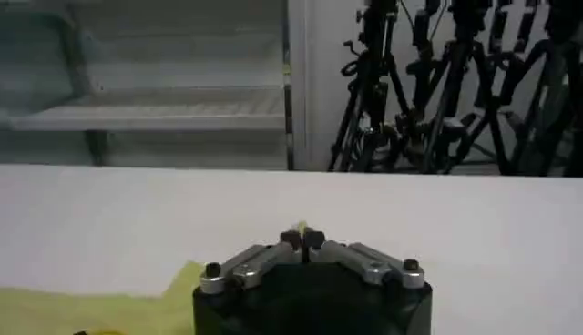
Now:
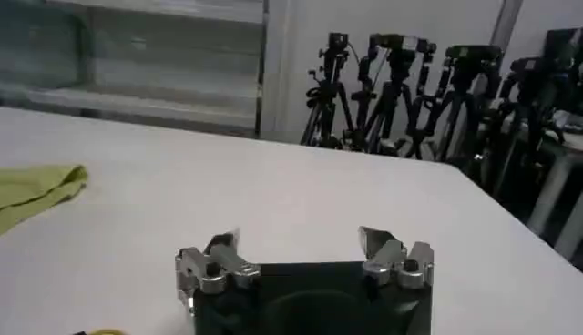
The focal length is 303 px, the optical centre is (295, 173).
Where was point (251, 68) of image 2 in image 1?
[273, 48]
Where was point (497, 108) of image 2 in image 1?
out of view
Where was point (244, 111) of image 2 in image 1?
[269, 106]
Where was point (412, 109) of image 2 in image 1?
[485, 74]
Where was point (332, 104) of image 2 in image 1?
[381, 84]
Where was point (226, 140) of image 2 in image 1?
[253, 180]
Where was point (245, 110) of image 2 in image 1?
[270, 105]
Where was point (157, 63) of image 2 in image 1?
[157, 59]
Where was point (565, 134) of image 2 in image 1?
out of view
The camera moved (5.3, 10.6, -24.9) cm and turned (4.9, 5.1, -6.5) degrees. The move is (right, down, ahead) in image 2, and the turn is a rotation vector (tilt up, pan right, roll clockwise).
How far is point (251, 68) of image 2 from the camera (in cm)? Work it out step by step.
In image 1: (273, 48)
Lens distortion: small
Corrected for the turn = (273, 48) rotated by (-4.9, -5.1, 6.5) degrees = (259, 73)
Disparity in x = 259 - 251 = 8 px, too small to triangulate
Estimated depth ≈ 141.2 cm
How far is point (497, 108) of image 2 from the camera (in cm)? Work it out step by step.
In image 1: out of view, so can't triangulate
Estimated depth ≈ 128.9 cm
